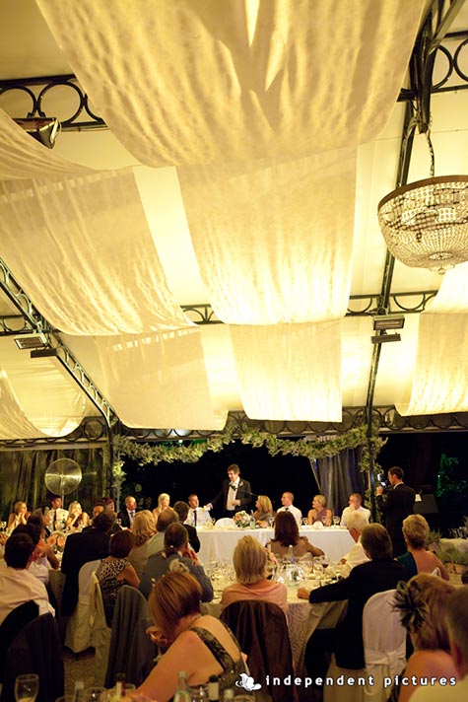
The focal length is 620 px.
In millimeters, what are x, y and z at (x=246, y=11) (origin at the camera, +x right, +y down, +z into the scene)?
(49, -1296, 2357)

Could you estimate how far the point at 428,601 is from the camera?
2275mm

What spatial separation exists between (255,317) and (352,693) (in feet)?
9.91

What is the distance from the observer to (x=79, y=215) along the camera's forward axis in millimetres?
4633

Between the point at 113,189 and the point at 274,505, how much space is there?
1039 centimetres

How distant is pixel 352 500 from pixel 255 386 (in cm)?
277

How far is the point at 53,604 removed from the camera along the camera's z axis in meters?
6.08

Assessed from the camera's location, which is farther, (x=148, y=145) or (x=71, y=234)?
(x=71, y=234)

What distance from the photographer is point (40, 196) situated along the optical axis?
4535mm

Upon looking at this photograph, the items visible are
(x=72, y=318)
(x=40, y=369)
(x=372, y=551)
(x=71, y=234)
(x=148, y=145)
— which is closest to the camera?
(x=148, y=145)

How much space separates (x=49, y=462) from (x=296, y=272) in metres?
9.78

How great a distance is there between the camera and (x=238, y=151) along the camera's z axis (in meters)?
3.10

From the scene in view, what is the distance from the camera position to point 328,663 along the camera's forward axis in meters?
4.16

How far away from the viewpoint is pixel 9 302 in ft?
28.2

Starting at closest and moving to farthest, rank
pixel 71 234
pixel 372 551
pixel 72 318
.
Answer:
pixel 372 551
pixel 71 234
pixel 72 318

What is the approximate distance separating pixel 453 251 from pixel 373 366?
6277 millimetres

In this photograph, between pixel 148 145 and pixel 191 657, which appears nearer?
pixel 191 657

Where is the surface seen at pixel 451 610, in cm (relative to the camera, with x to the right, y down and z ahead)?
(60, 71, 169)

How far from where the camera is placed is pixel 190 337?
24.4 feet

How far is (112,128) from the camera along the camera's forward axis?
2889 mm

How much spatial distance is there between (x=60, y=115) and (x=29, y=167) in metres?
1.40

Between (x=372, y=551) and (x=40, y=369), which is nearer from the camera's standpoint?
(x=372, y=551)

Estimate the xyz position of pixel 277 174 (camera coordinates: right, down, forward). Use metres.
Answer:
(0.29, -1.20, 4.19)
